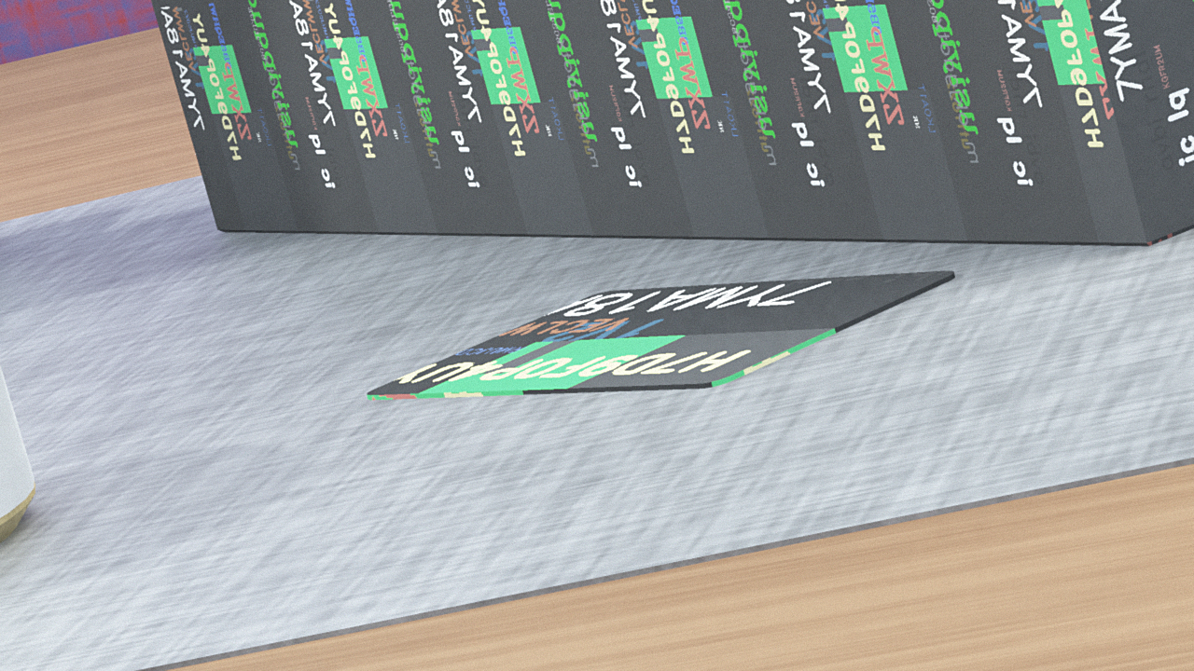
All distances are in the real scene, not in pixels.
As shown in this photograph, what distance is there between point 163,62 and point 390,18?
467 mm

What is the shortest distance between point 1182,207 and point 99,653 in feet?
0.60

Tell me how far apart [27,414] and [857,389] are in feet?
0.70

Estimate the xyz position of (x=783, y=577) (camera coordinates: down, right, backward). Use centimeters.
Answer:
(2.9, 2.3, -57.8)

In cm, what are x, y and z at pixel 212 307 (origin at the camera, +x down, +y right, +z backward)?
(-0.5, -7.2, -89.3)

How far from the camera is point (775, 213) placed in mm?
796

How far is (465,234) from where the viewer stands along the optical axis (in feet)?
2.93

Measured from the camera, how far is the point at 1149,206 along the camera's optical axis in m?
0.71

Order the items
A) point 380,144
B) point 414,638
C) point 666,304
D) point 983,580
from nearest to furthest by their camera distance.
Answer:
point 983,580 < point 414,638 < point 666,304 < point 380,144

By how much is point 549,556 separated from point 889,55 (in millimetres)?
161

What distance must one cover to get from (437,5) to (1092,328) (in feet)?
0.78

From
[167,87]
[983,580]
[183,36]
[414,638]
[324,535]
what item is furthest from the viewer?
[167,87]

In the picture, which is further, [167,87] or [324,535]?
[167,87]

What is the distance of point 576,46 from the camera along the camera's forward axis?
0.83m

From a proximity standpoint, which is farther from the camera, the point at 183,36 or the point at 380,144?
the point at 183,36

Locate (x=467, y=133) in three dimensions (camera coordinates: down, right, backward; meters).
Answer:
(-0.037, -0.024, -0.878)

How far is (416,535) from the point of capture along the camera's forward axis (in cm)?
65.2

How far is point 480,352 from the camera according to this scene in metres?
0.77

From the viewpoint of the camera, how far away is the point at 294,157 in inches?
37.12

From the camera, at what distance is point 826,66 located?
2.519 feet

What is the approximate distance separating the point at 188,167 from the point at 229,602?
474 millimetres

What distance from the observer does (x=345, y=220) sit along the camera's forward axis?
0.93 metres
